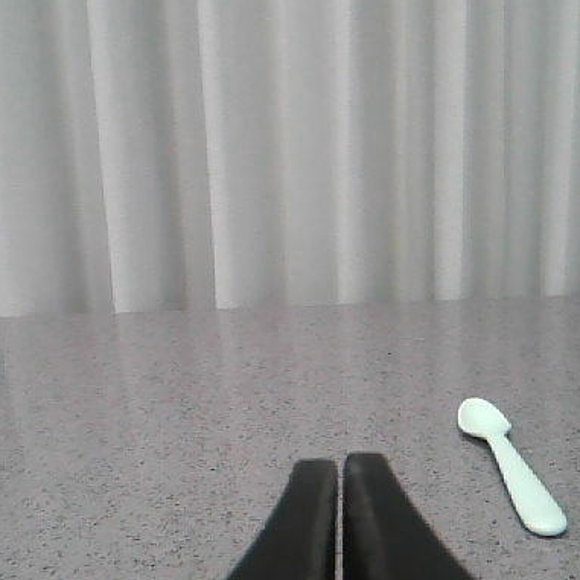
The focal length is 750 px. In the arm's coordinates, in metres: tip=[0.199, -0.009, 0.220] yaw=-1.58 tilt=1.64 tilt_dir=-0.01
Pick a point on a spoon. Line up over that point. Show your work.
Spoon: at (515, 465)
Going straight down, the gripper lands: below the picture
Gap right in the picture: about 0.104 m
Gap up in the picture: about 0.280 m
Picture right, in the arm's axes = (cos(yaw), sin(yaw)) = (cos(-1.58), sin(-1.58)) = (-0.009, -1.000)
Picture up, in the arm's axes = (-sin(yaw), cos(yaw)) = (1.000, -0.009)
Move = gap right * picture right + gap up * picture up = 0.104 * (-0.009, -1.000) + 0.280 * (1.000, -0.009) = (0.279, -0.107) m
Goal = tip + move = (0.199, -0.009) + (0.279, -0.107) = (0.478, -0.116) m
Distance to move = sqrt(0.279^2 + (-0.107)^2) = 0.299 m
Lined up before moving (within 0.02 m)? 0.299 >= 0.02, so no
